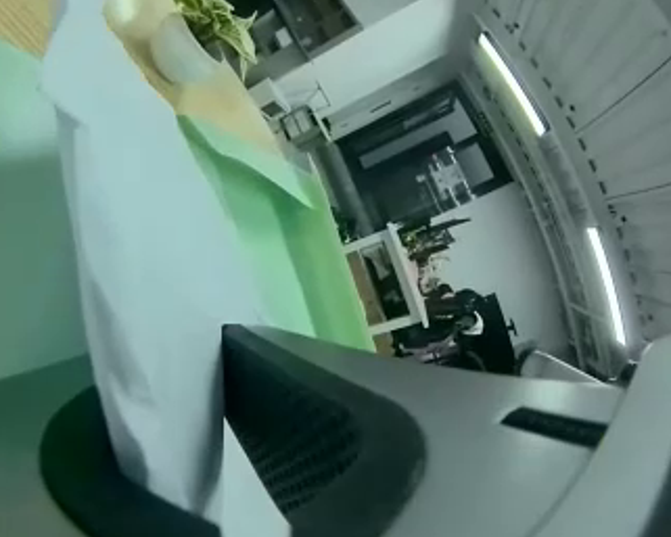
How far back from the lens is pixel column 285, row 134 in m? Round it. I'd estimate 3.4 m.
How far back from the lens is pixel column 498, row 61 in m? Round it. I'd estimate 2.9 m.
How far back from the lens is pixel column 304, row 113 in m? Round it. I'd estimate 3.4 m.
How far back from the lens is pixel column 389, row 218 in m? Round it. I'd estimate 5.3 m.
